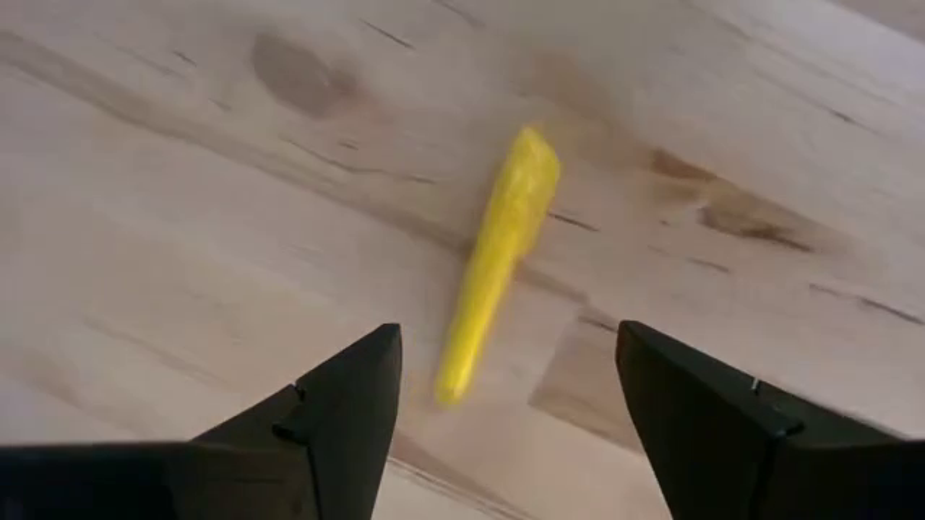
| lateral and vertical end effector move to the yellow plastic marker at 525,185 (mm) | 4 right; 30 up |
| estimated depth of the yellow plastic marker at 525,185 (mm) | 128 |
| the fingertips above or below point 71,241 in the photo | below |
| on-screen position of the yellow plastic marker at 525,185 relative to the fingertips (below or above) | above |
